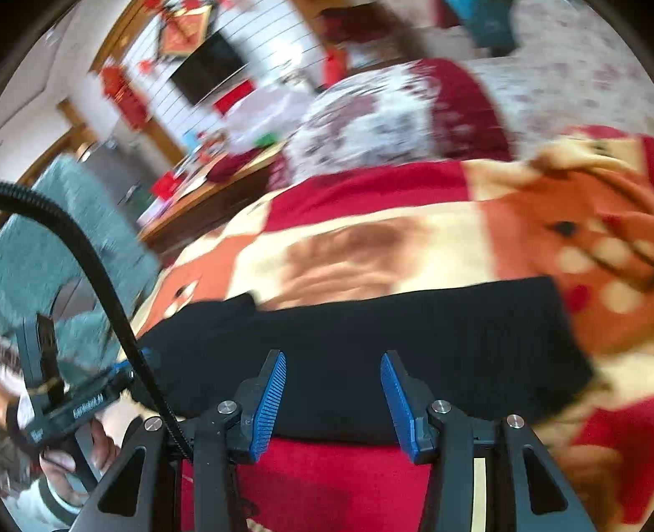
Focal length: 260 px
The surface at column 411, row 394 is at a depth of 8cm.
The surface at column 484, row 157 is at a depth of 34cm.
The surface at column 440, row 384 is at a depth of 15cm.
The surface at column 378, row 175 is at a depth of 35cm.
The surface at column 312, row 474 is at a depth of 15cm.
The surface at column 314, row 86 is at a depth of 166cm.
